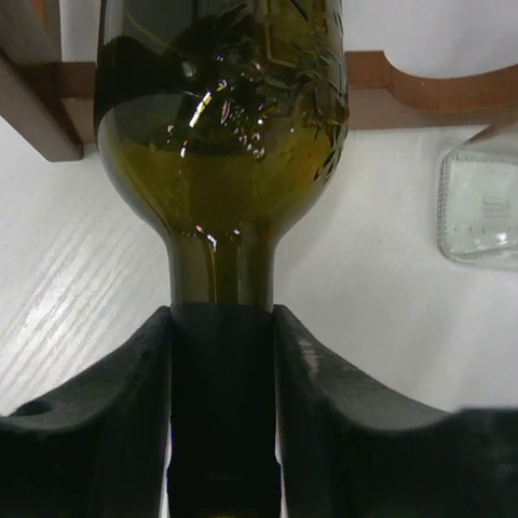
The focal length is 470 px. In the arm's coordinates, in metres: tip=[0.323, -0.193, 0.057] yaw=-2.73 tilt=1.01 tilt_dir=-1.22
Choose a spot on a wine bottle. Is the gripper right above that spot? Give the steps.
Wine bottle: at (222, 99)
Going straight down, the gripper lands at: (222, 318)
Gap right in the image ≈ -0.004 m
Gap up in the image ≈ 0.052 m
Image right, in the arm's axes = (cos(yaw), sin(yaw)) = (cos(-2.73), sin(-2.73)) = (-0.916, -0.400)
Image up, in the arm's axes = (-sin(yaw), cos(yaw)) = (0.400, -0.916)
Move = gap right * image right + gap up * image up = -0.004 * (-0.916, -0.400) + 0.052 * (0.400, -0.916) = (0.024, -0.046) m
New position = tip + move = (0.323, -0.193) + (0.024, -0.046) = (0.347, -0.239) m
Length of the move = sqrt(0.024^2 + (-0.046)^2) = 0.052 m
Lined up (within 0.02 m)? 0.052 >= 0.02, so no
